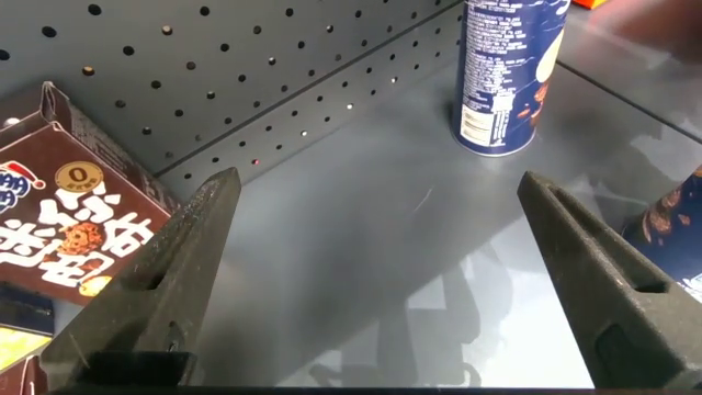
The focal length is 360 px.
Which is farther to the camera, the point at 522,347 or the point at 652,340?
the point at 522,347

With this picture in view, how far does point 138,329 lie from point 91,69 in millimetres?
197

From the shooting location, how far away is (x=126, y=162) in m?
0.220

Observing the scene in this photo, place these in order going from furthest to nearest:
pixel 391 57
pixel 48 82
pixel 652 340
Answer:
pixel 391 57
pixel 48 82
pixel 652 340

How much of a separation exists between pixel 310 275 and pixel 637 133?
275 millimetres

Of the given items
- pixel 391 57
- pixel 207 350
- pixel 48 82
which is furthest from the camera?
pixel 391 57

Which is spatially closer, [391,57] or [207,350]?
[207,350]

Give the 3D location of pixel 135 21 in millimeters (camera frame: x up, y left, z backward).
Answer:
(98, 119, -195)

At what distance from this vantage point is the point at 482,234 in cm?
25.5

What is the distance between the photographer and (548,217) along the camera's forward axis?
0.109 meters

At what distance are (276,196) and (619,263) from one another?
9.99 inches

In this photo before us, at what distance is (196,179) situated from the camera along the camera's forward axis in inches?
11.35

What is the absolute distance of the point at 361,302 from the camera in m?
0.243

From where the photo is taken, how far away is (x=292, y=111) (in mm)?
293

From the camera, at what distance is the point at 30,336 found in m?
0.246

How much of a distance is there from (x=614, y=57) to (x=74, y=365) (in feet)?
1.386

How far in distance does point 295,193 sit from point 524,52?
192 mm

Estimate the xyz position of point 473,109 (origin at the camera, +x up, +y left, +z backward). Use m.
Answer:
(0.064, -0.083, -0.252)

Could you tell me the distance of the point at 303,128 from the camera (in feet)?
1.021

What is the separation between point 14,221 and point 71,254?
0.123 ft

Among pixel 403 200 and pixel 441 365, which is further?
pixel 403 200

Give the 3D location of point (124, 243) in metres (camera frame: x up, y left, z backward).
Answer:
(-0.027, 0.147, -0.230)

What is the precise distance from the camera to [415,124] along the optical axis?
320mm
